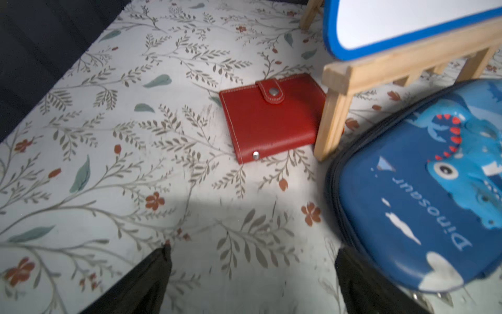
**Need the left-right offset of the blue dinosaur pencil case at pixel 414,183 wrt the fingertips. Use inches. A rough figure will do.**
4 right

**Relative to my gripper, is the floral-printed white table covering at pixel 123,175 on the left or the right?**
left

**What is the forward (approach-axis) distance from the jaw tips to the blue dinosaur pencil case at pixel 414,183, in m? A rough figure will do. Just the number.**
0.03

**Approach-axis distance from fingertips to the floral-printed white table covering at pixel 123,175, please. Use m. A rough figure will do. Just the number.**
0.06

